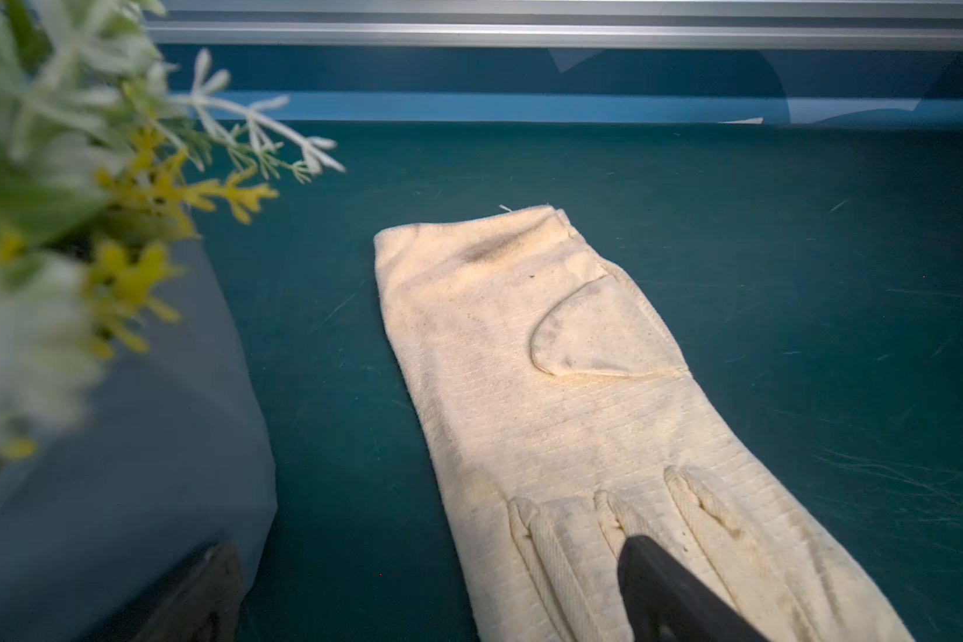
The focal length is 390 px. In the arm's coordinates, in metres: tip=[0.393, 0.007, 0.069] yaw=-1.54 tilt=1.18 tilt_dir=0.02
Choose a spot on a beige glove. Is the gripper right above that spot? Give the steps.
Beige glove: at (584, 446)
Spot straight below the gripper: (433, 571)
Offset right in the picture: about 0.069 m
Offset up in the picture: about 0.046 m
Picture right, in the arm's axes = (cos(yaw), sin(yaw)) = (cos(-1.54), sin(-1.54)) = (0.031, -1.000)
Picture up, in the arm's axes = (-sin(yaw), cos(yaw)) = (1.000, 0.031)
Move = offset right * picture right + offset up * picture up = 0.069 * (0.031, -1.000) + 0.046 * (1.000, 0.031) = (0.048, -0.068) m
Goal = tip + move = (0.393, 0.007) + (0.048, -0.068) = (0.441, -0.061) m
Distance to move = sqrt(0.048^2 + (-0.068)^2) = 0.083 m
Lined up (within 0.02 m)? 0.083 >= 0.02, so no
